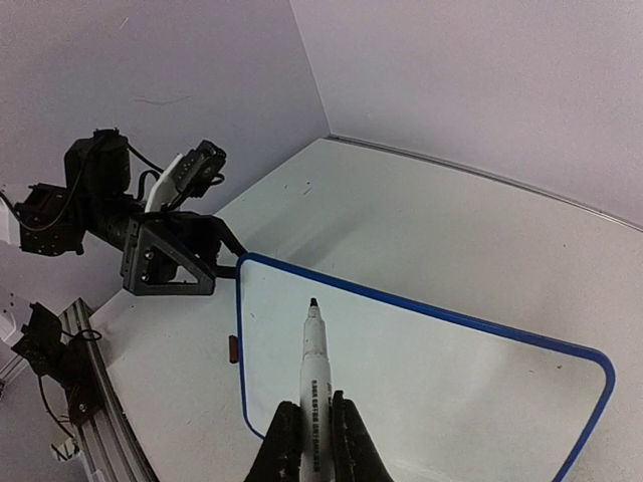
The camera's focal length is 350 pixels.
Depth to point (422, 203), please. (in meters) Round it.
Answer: 0.58 meters
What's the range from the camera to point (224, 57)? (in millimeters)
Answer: 644 millimeters
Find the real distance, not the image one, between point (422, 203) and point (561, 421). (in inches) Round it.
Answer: 18 inches
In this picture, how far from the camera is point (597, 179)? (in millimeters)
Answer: 433 millimeters
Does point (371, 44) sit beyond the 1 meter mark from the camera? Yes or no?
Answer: no
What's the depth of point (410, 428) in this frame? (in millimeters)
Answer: 216 millimeters
